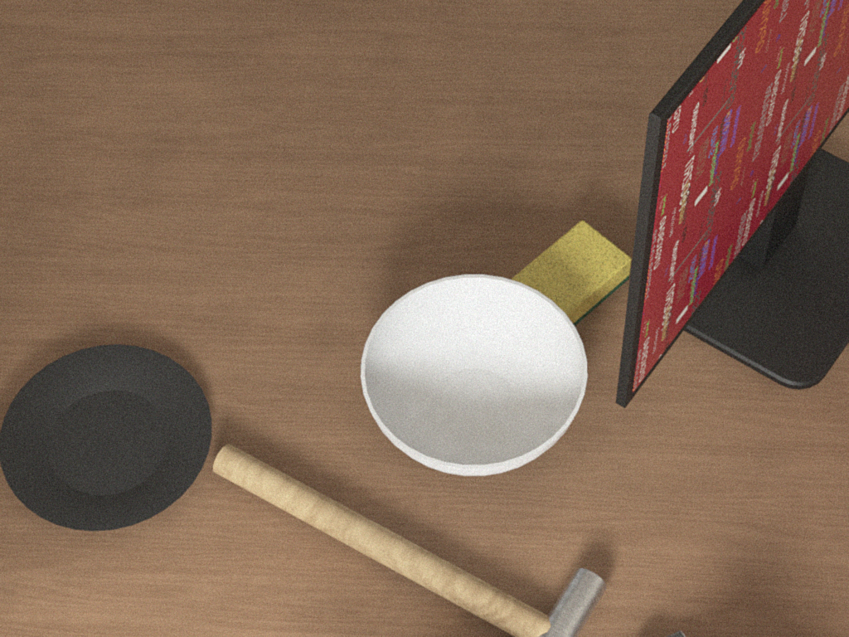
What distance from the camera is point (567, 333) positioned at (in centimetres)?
150.2

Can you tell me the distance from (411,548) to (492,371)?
17.8 cm

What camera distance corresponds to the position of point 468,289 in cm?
153.1

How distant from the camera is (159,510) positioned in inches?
57.88

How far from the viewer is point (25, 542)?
1475 mm

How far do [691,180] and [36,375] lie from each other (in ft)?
1.94

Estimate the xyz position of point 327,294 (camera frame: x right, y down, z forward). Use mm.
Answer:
(-80, -19, 1590)

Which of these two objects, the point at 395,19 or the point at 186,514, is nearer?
the point at 186,514

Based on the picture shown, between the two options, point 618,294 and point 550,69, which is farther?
point 550,69

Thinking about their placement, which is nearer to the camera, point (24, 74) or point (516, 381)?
point (516, 381)

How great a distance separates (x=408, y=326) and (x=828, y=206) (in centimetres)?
37.4

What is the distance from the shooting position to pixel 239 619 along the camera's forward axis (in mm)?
1437

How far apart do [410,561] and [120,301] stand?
0.35m

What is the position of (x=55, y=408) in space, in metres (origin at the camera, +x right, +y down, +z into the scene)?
(-0.293, 0.071, 1.530)

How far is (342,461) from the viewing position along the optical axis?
1506 millimetres

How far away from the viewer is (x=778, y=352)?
1.54 meters

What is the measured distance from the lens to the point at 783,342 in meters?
1.54
